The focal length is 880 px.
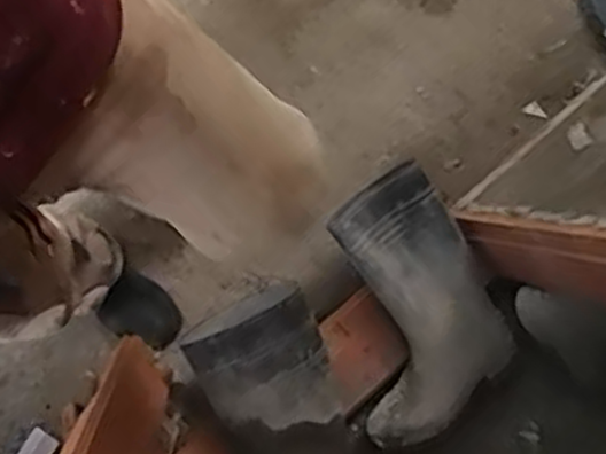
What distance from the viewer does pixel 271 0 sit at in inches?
61.73

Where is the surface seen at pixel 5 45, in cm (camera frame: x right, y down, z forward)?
(-17.9, -10.9, 52.1)

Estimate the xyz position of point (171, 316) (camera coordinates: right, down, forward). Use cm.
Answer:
(-21.3, 14.6, 142.6)

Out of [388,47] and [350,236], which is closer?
[350,236]

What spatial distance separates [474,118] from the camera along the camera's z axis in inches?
60.51

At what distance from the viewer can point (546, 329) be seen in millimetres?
1350

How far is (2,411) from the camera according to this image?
55.47 inches

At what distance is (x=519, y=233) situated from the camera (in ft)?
4.028

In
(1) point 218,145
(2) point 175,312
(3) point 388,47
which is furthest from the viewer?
(3) point 388,47

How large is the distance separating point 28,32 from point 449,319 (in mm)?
969

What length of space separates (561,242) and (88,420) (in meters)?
0.625

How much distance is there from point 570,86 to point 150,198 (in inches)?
40.58

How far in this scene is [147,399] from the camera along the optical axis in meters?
1.264

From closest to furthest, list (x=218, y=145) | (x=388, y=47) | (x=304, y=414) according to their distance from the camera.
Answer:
(x=218, y=145)
(x=304, y=414)
(x=388, y=47)

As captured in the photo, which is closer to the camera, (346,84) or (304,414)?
(304,414)

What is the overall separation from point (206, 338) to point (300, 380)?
5.79 inches

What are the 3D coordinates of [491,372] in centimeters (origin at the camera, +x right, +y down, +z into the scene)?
(29.0, 22.3, 137.5)

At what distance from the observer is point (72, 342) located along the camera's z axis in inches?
57.27

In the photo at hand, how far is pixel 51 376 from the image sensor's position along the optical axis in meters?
1.425

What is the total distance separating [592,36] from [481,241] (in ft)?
1.642

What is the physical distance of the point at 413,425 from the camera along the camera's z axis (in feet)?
4.479

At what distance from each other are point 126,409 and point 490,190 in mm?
694

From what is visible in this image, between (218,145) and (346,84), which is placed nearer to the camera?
(218,145)
